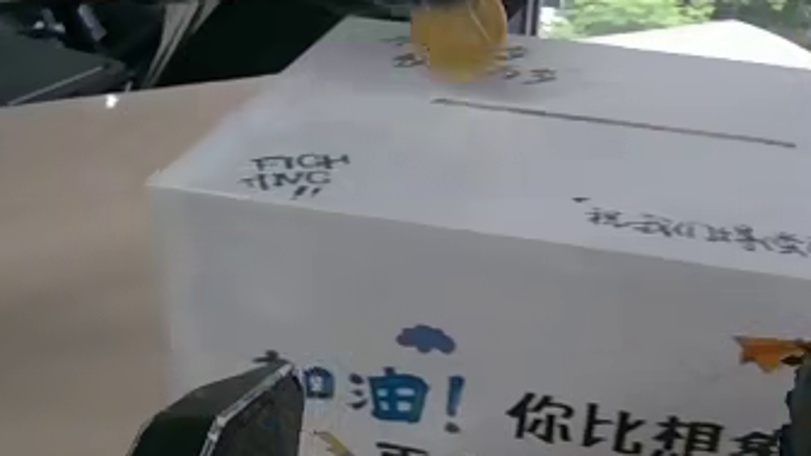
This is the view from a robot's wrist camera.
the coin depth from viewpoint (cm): 23.6
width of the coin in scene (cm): 2.4
